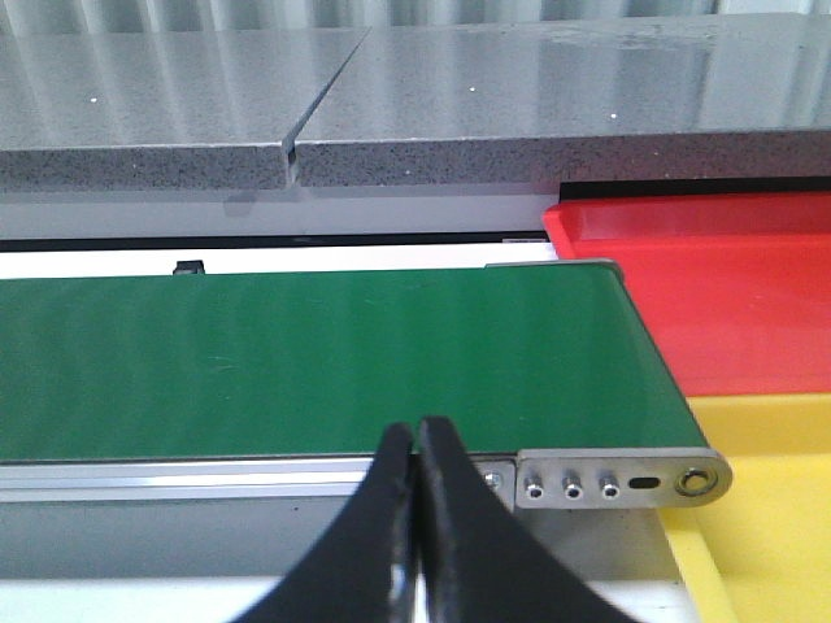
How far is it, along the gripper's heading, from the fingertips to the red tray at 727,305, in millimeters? 329 millimeters.
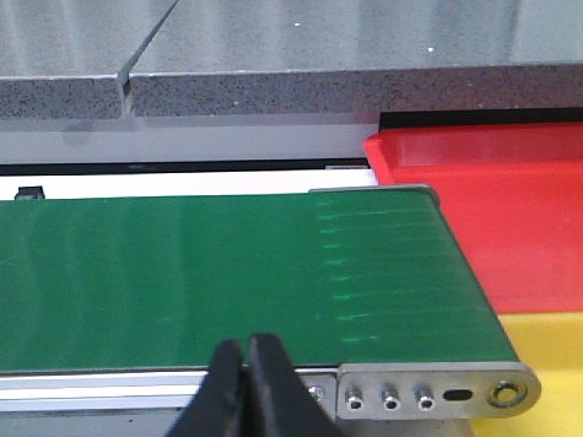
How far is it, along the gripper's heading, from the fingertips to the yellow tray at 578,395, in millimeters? 169 millimeters.
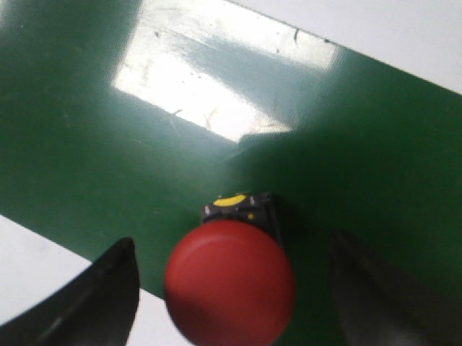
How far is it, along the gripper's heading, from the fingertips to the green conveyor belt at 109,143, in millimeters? 79 millimeters.
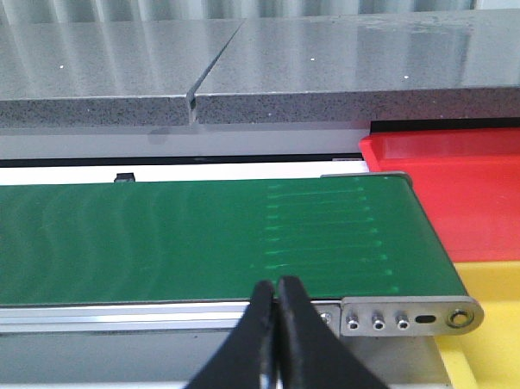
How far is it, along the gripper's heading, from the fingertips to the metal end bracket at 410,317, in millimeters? 109 millimeters.
